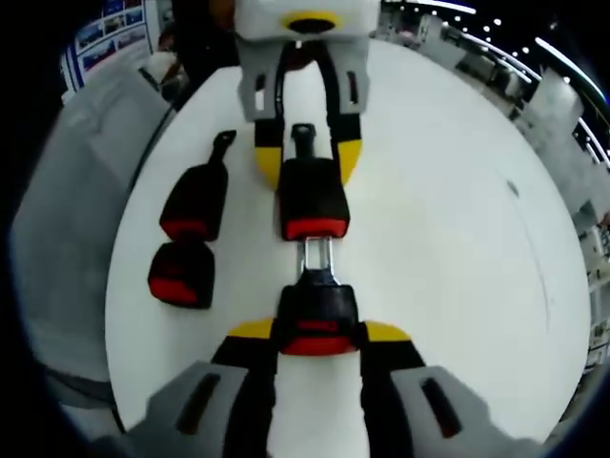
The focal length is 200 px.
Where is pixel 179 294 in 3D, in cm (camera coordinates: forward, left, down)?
(11.3, 9.1, 4.2)

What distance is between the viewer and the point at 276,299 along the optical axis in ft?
0.456

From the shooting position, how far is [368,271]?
15.1cm

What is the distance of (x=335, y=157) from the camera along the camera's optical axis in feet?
0.519

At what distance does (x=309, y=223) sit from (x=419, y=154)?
0.194 metres

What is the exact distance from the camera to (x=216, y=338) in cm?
12.2

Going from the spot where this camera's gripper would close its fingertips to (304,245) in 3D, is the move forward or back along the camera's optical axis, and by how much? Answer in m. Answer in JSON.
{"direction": "forward", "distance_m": 0.029}

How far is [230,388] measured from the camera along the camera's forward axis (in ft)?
0.153

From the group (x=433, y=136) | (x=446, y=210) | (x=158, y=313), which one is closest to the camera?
(x=158, y=313)

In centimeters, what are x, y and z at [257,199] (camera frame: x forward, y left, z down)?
(17.8, 4.9, -3.0)

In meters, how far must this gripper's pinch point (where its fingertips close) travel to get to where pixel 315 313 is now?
0.019

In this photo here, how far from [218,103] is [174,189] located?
23.4cm

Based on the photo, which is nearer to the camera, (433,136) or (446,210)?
(446,210)

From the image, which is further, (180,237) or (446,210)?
(446,210)

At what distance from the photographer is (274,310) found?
13.5 centimetres

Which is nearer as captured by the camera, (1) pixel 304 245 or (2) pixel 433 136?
(1) pixel 304 245

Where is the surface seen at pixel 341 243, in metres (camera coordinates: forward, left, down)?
(0.161, -0.024, 0.008)

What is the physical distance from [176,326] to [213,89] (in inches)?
17.56

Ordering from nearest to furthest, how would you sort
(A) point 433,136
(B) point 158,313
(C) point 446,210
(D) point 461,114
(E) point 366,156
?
(B) point 158,313 < (C) point 446,210 < (E) point 366,156 < (A) point 433,136 < (D) point 461,114

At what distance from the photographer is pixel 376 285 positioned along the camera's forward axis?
14.6 centimetres

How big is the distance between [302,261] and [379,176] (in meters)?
0.122

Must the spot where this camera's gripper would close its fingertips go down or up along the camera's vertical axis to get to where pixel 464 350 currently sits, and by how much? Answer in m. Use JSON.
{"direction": "down", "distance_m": 0.043}

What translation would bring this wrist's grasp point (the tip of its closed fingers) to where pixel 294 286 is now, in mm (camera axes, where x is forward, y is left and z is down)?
(3, 15, -27)

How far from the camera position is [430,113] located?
0.297m

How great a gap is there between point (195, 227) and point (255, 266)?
2.20 inches

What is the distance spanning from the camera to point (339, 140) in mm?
143

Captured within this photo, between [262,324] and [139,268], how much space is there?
147 mm
